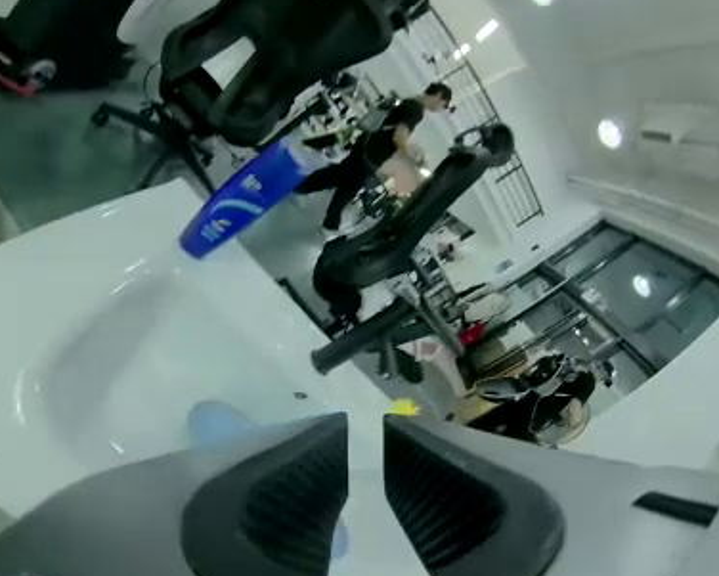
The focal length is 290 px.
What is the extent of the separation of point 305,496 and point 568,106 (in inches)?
275.55

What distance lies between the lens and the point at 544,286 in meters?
5.074

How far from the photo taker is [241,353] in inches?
13.82

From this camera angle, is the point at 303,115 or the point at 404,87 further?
the point at 404,87

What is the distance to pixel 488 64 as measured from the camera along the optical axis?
456.2 centimetres

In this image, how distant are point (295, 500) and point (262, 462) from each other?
0.019 meters

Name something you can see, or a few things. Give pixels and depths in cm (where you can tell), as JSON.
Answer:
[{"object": "blue bottle", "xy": [243, 198], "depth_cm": 29.8}, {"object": "blue plate", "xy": [220, 421]}, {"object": "black faucet", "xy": [377, 332], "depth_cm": 42.0}]

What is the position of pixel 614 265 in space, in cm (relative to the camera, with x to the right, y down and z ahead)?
(472.2, -38.8, 429.7)

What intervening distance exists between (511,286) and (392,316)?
235.27 inches

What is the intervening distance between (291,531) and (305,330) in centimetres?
40.1

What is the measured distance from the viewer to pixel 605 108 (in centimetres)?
363.2

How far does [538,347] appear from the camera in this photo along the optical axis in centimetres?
432.8

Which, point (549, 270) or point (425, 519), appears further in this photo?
point (549, 270)

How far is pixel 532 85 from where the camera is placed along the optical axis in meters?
4.546

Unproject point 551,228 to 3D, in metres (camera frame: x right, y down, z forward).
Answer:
(4.236, -1.283, 5.590)

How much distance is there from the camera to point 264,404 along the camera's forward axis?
1.134ft

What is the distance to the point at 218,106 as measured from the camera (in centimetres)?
76.2

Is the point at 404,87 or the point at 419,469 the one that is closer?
the point at 419,469
